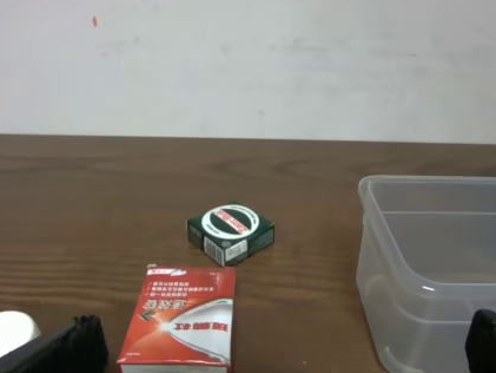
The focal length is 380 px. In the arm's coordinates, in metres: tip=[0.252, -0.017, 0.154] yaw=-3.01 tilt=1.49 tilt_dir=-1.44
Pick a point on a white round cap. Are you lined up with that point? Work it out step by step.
White round cap: pixel (6, 329)
Going straight down, the gripper lands: below the image
Error right in the image ≈ -0.113 m
Error up in the image ≈ 0.046 m
Image right, in the arm's axes = (cos(yaw), sin(yaw)) = (cos(-3.01), sin(-3.01)) = (-0.991, -0.131)
Image up, in the arm's axes = (-sin(yaw), cos(yaw)) = (0.131, -0.991)
Move = error right × image right + error up × image up = -0.113 × (-0.991, -0.131) + 0.046 × (0.131, -0.991) = (0.118, -0.031) m
Goal = tip + move = (0.252, -0.017) + (0.118, -0.031) = (0.370, -0.048) m
Distance to move = √(0.118² + (-0.031)²) = 0.122 m
Lined up (within 0.02 m)? 0.122 ≥ 0.02, so no
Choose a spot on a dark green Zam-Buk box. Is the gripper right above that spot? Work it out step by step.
Dark green Zam-Buk box: pixel (231, 231)
Going straight down, the gripper lands: below the image
Error right in the image ≈ -0.035 m
Error up in the image ≈ 0.230 m
Image right, in the arm's axes = (cos(yaw), sin(yaw)) = (cos(-3.01), sin(-3.01)) = (-0.991, -0.131)
Image up, in the arm's axes = (-sin(yaw), cos(yaw)) = (0.131, -0.991)
Move = error right × image right + error up × image up = -0.035 × (-0.991, -0.131) + 0.230 × (0.131, -0.991) = (0.065, -0.223) m
Goal = tip + move = (0.252, -0.017) + (0.065, -0.223) = (0.317, -0.240) m
Distance to move = √(0.065² + (-0.223)²) = 0.232 m
Lined up (within 0.02 m)? 0.232 ≥ 0.02, so no
